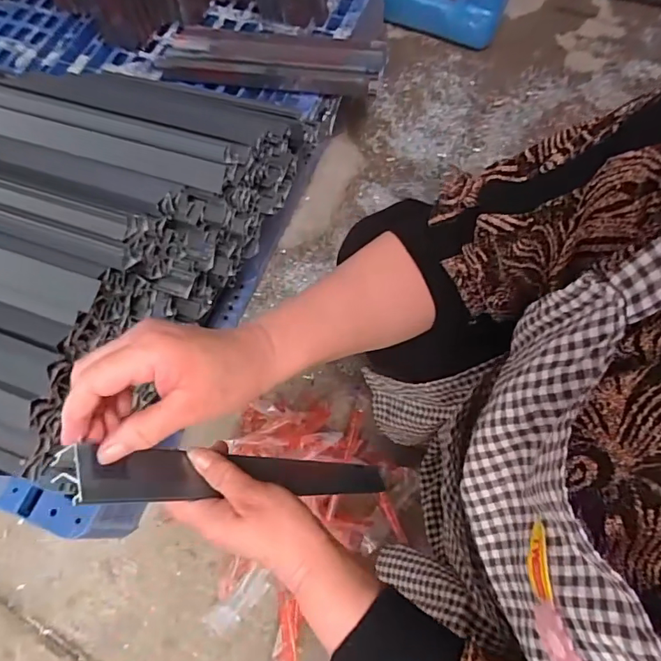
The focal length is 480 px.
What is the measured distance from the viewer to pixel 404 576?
49.1 cm

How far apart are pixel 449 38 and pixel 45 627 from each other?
147.6 centimetres

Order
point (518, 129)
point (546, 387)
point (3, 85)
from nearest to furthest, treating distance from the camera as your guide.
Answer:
1. point (546, 387)
2. point (3, 85)
3. point (518, 129)

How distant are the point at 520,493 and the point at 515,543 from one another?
0.031 metres

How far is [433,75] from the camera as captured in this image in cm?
116.4

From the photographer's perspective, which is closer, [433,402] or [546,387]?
[546,387]

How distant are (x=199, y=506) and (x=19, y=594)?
673mm

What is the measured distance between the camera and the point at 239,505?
33.0cm

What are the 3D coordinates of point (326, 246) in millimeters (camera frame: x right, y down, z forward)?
(-9, -172, 993)

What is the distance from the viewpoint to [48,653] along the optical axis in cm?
74.5

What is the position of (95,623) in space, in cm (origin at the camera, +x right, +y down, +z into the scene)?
(-36.9, 46.0, 75.9)

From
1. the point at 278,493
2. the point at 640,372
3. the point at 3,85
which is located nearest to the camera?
the point at 640,372

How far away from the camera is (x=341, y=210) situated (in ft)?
3.377

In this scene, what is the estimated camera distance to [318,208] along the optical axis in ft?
3.349

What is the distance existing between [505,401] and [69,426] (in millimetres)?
257

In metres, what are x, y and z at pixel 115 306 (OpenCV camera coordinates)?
(-0.243, -0.027, 0.546)

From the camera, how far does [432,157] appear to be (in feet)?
3.472

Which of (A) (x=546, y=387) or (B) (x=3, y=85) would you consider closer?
(A) (x=546, y=387)

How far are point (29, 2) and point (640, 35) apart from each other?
1.434 meters

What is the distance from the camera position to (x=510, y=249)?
323 millimetres

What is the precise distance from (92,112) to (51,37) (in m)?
0.604

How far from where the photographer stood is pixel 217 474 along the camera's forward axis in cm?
34.5

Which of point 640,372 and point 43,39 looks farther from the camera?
point 43,39
